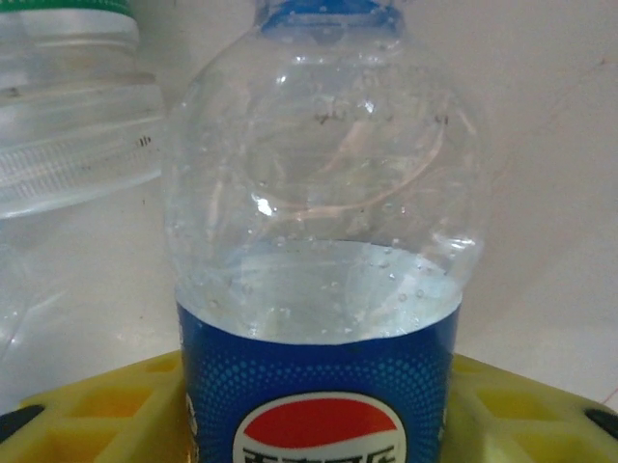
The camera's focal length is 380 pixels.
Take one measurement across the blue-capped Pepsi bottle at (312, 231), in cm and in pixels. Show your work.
Real size ~ 8.5 cm
Endpoints: (167, 231), (483, 231)
Size in pixels = 483 - 167 = 316 px
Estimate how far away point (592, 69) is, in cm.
9.7
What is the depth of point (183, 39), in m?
0.09
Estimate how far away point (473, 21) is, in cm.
9.3
